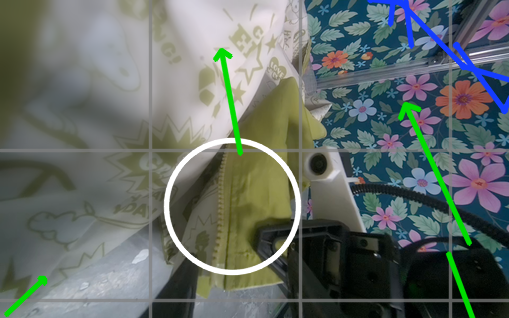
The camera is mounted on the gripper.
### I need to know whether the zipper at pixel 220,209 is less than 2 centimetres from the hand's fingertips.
No.

